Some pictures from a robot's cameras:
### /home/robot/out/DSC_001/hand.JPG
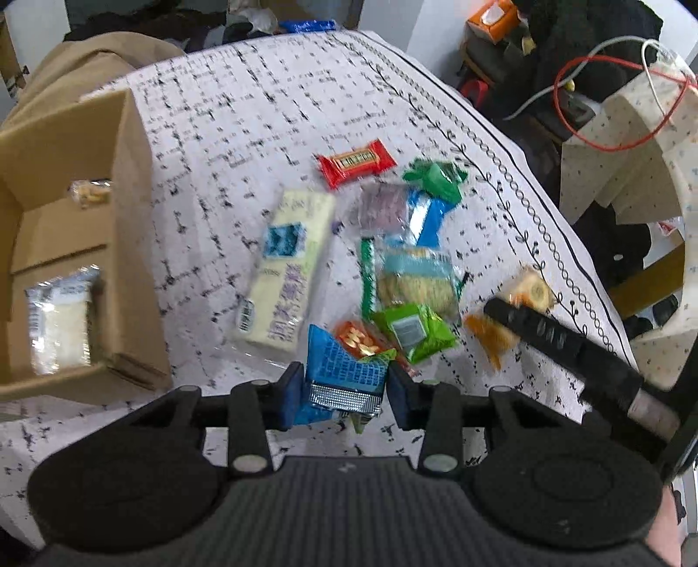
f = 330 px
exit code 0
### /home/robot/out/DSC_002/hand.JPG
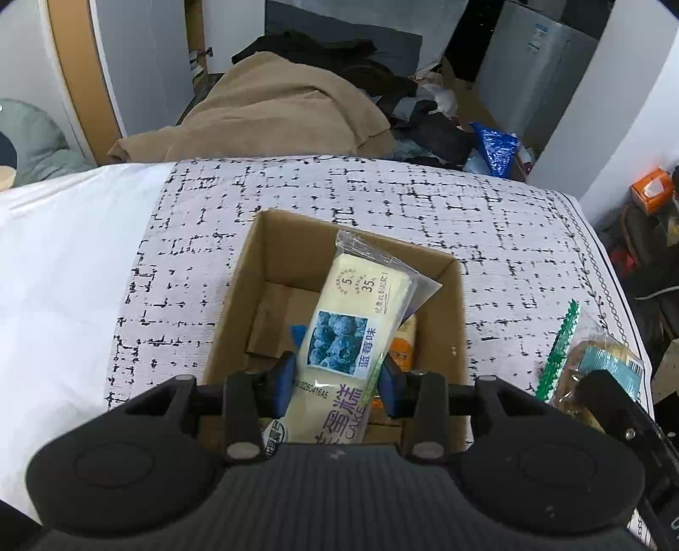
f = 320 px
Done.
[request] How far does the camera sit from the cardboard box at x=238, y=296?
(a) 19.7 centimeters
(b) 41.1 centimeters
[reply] a
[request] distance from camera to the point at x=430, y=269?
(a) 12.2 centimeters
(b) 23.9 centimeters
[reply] b
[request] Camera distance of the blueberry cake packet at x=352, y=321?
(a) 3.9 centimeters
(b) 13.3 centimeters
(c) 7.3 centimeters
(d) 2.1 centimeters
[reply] b
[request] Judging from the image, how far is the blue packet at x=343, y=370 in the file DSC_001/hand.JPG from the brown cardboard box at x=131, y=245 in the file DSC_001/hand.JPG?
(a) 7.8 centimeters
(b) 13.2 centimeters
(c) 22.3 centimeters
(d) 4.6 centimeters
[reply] b
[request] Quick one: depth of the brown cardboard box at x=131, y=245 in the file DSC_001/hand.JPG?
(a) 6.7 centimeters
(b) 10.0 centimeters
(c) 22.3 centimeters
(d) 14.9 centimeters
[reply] d
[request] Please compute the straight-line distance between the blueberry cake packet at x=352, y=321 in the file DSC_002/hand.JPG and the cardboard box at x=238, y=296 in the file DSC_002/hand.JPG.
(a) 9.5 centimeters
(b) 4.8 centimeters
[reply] a
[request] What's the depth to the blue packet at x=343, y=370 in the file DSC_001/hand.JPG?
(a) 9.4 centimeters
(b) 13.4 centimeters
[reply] b
